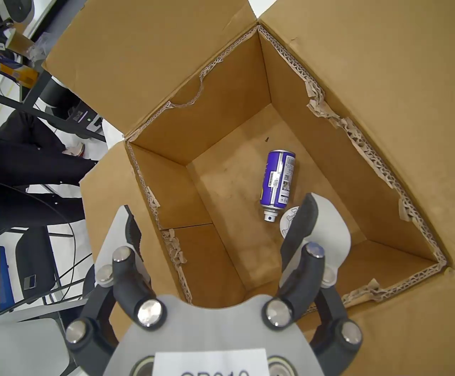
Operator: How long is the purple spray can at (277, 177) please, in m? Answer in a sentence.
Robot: The physical length of the purple spray can at (277, 177) comes to roughly 0.118 m.
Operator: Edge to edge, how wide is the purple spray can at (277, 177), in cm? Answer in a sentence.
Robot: The true width of the purple spray can at (277, 177) is 4.4 cm.
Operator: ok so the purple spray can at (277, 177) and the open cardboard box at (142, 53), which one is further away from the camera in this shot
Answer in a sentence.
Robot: Given the purple spray can at (277, 177) and the open cardboard box at (142, 53), the farther one from the lens is the purple spray can.
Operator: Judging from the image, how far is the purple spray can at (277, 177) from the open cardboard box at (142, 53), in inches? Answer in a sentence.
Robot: The Euclidean distance from the purple spray can at (277, 177) to the open cardboard box at (142, 53) measures 9.6 in.
